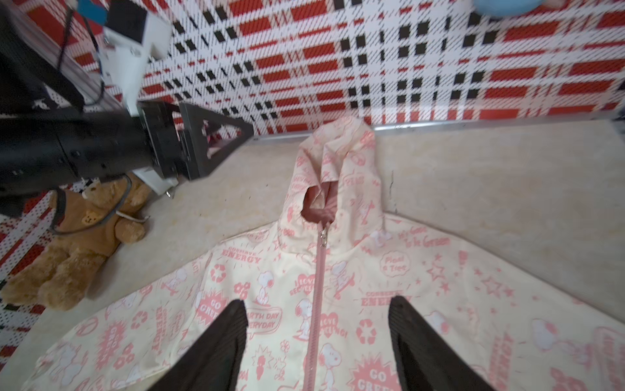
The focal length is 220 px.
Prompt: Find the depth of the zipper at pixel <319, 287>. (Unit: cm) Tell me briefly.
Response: In this image, the depth of the zipper at pixel <319, 287> is roughly 35.0 centimeters.

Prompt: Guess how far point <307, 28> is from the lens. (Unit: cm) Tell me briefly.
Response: Along the camera's viewing axis, point <307, 28> is 42.9 centimeters out.

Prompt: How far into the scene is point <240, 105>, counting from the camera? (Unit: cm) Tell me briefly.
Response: Relative to the camera, point <240, 105> sits at a depth of 61.0 centimeters.

